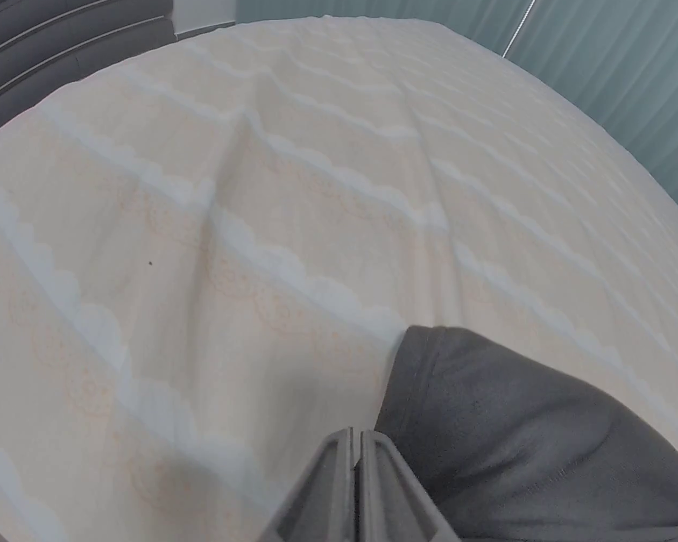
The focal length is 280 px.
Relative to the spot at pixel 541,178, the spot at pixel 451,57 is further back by 0.237 m.
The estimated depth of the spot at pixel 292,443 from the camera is 0.087 m.
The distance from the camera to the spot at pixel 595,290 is 0.176 m.
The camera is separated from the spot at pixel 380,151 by 0.196 m.
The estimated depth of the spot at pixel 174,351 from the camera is 0.092 m.
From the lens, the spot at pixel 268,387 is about 0.096 m away.
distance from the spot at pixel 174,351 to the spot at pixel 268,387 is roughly 0.038 m
